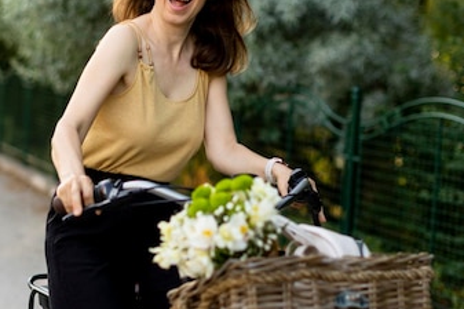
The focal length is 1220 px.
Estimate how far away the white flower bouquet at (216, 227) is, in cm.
264.6
